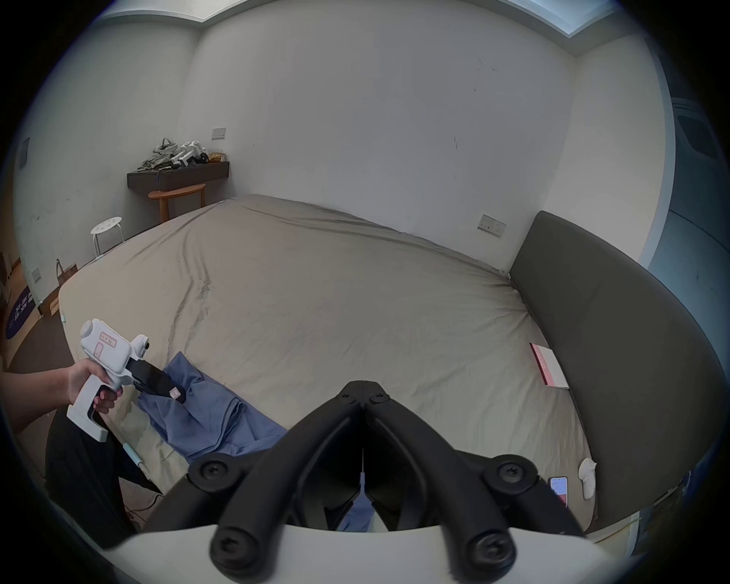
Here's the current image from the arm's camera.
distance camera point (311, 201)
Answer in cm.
Around 137.5 cm
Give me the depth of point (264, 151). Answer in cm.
Around 123.3 cm
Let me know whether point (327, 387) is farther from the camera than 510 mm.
Nope
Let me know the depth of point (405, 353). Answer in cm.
Around 52.4 cm
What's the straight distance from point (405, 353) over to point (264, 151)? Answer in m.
Around 1.605 m
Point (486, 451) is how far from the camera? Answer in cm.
Around 32.8 cm
